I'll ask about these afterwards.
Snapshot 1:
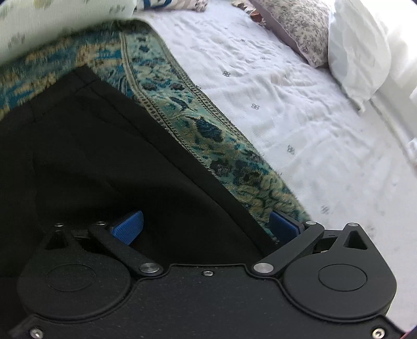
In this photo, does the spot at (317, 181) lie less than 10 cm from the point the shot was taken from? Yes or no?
No.
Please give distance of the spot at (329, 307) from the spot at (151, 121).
~16.7 cm.
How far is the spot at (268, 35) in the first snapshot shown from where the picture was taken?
~44.3 cm.
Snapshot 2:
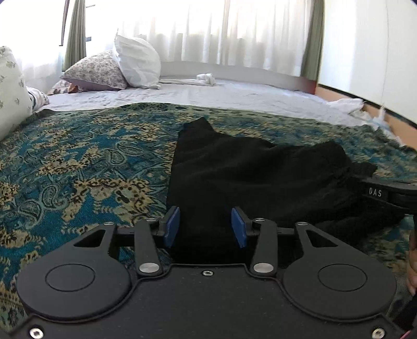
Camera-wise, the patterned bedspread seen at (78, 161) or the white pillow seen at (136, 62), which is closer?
The patterned bedspread.
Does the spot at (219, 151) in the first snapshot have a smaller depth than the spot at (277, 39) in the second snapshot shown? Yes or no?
Yes.
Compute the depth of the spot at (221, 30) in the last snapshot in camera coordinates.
~136.6 cm.
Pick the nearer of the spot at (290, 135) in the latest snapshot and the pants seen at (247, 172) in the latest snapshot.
The pants seen at (247, 172) in the latest snapshot.
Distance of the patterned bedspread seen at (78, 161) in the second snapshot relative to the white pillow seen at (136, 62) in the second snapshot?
~84.3 cm.
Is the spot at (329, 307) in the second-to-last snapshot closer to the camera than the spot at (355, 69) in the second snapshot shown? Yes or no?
Yes.
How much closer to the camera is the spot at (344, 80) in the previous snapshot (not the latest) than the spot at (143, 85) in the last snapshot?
53.2 cm.
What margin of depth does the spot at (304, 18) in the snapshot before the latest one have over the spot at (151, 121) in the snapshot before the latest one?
~27.2 cm.
